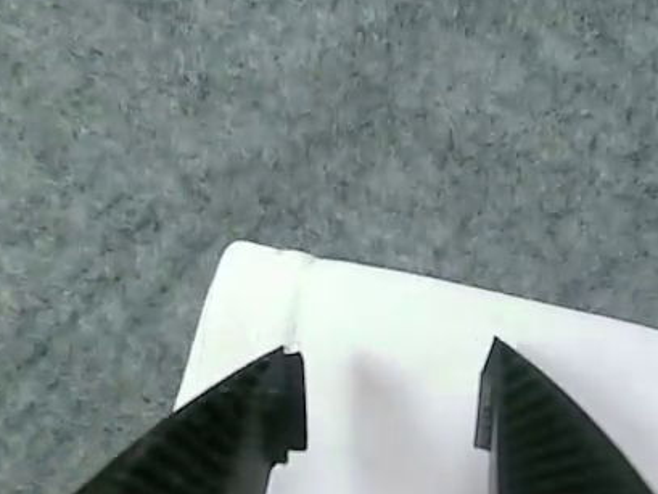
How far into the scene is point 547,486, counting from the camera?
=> Approx. 9.6 centimeters
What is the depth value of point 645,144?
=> Approx. 16.1 centimeters
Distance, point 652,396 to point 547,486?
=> Approx. 5.7 centimeters
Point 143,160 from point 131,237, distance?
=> Approx. 1.9 centimeters
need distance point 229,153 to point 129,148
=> Approx. 2.6 centimeters
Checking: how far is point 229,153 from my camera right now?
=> Approx. 17.6 centimeters
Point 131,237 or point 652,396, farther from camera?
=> Point 131,237
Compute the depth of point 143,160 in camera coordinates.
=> Approx. 18.0 centimeters
